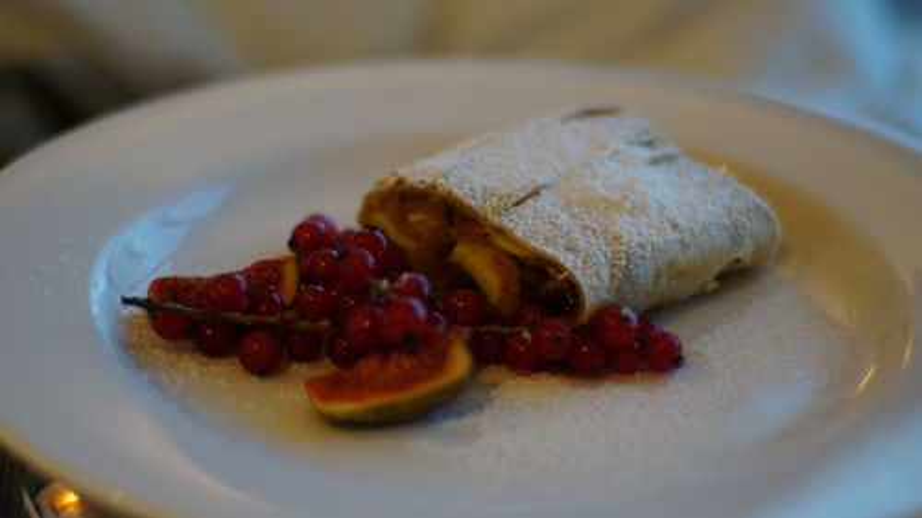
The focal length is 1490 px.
- Would you say the green stem at <270, 319> lies more than 700 mm from where the camera is?
= no
- How far does the camera sit from the fig slice at <393, 384>? (Unit: millimetres) Leave out the unit.
= 333
- If you stretched a string from the fig slice at <393, 384> straight to the surface at <526, 211>, how long would it be? (Unit: millimetres) Leave out the unit.
= 65
- What is the depth value of the sugar-dusted pastry at <574, 214>? (Unit: millimetres) Leave out the unit.
= 375
